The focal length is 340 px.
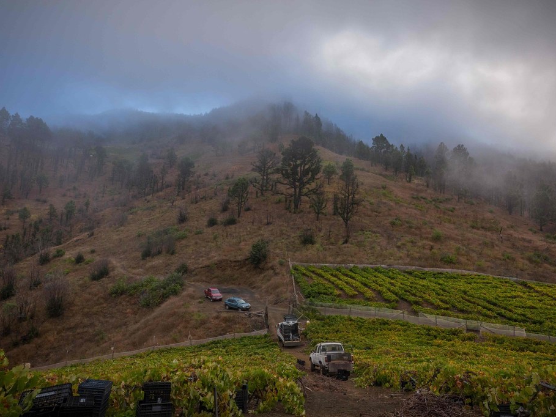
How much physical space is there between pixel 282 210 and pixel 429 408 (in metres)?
51.1

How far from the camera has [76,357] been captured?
90.8 feet

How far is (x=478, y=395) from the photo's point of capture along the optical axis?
8.58 metres

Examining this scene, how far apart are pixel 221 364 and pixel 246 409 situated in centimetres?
133

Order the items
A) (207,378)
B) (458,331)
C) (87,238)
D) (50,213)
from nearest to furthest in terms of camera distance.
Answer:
1. (207,378)
2. (458,331)
3. (87,238)
4. (50,213)

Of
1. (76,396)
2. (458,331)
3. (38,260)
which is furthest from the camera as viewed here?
(38,260)

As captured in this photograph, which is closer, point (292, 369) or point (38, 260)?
point (292, 369)

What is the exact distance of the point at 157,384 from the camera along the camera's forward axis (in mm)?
7131

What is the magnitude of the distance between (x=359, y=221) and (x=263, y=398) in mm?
47831

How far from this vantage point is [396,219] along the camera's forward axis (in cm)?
5631

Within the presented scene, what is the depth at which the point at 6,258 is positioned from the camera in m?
54.0

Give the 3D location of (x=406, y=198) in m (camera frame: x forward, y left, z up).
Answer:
(74.89, -29.06, 2.25)

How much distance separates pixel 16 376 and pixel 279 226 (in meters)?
47.7

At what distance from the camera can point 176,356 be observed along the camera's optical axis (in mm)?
19213

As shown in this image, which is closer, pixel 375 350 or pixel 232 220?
pixel 375 350

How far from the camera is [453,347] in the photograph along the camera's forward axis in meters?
18.8

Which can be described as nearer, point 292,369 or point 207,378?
point 207,378

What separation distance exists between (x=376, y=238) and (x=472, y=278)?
14326mm

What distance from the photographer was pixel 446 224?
59.3 metres

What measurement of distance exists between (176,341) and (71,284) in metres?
21.6

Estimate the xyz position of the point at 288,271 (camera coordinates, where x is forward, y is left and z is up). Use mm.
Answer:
(38759, -1231, -7319)

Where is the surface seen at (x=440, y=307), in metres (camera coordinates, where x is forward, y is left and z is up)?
(28.28, -13.95, -8.47)

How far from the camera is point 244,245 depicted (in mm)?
46485
